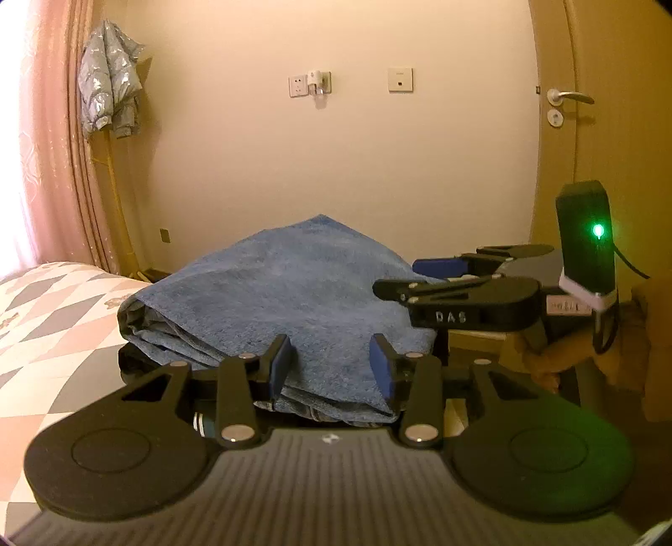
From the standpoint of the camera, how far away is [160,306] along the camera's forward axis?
190mm

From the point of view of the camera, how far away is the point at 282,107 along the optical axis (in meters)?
1.151

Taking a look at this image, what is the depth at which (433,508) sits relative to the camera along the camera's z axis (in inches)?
1.56

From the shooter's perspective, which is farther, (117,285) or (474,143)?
(474,143)

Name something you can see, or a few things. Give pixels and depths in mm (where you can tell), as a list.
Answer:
- folded blue denim garment [293,285]
- padded jacket [106,79]: 1012 mm
- door [608,125]
- diamond-pattern cover [50,319]

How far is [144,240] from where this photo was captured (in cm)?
186.2

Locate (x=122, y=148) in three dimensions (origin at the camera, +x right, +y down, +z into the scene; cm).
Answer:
(-125.8, -70.7, 147.2)

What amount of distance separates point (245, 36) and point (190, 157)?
2.212 feet

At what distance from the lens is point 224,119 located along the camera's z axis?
1.272 metres

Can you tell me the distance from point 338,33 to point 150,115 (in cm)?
117.7

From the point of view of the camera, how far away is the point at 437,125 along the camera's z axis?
0.959 m

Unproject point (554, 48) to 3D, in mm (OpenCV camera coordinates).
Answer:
(678, -663, 586)

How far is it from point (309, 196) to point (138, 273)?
50.43 inches

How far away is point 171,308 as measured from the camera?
19.3 centimetres

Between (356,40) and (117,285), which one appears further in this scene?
(356,40)

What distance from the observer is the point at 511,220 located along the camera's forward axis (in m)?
0.975

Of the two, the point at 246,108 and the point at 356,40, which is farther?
the point at 246,108

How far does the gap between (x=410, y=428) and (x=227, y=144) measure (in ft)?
4.843
